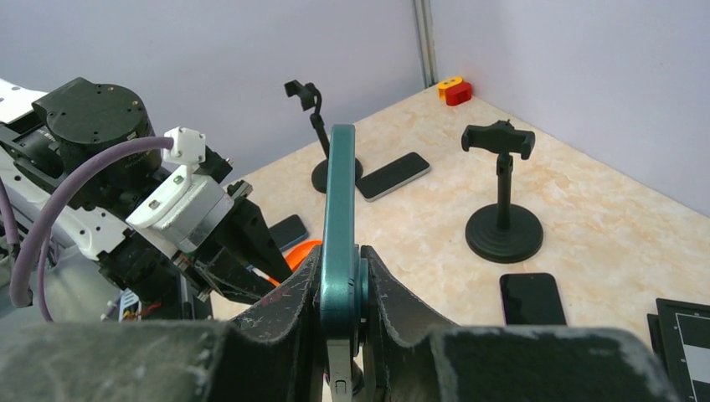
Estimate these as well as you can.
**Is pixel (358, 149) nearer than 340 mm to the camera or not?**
No.

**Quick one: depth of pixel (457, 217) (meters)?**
0.62 m.

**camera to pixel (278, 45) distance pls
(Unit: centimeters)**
81 cm.

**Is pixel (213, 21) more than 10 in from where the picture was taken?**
Yes.

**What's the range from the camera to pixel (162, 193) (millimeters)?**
213 mm.

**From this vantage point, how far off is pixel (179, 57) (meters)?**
0.74 m.

